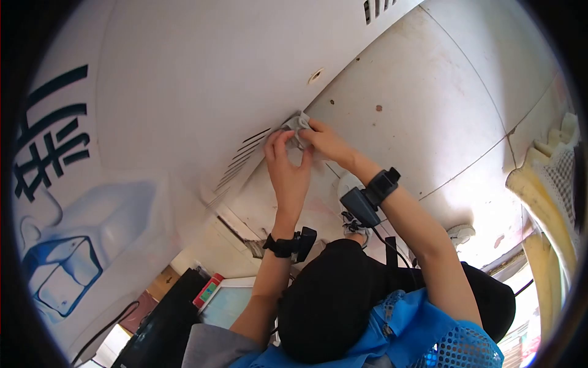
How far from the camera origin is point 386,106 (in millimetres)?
380

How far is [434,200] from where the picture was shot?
43.2 cm

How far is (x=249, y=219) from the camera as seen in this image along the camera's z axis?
80.0cm

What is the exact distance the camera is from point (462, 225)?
0.411 m

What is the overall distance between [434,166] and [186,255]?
6.168 ft

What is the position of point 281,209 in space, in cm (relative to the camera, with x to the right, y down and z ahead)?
(-3.2, 3.5, 34.0)

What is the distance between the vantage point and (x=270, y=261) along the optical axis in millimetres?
330

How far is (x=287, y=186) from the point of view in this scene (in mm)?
326

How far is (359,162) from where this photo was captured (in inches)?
11.20

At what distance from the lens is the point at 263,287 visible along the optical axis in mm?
307

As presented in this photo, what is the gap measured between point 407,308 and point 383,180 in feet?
0.622

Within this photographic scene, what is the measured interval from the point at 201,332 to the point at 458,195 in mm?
647

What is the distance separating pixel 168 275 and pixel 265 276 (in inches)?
121.07

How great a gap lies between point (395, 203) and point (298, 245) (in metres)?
0.202

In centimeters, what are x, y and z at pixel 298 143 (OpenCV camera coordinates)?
(-0.1, -9.4, 37.3)

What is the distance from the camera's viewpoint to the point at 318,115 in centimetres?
45.7

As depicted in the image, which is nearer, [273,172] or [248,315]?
[248,315]

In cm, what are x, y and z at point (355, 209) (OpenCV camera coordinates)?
(9.0, 3.2, 28.9)

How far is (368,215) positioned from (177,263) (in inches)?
84.96
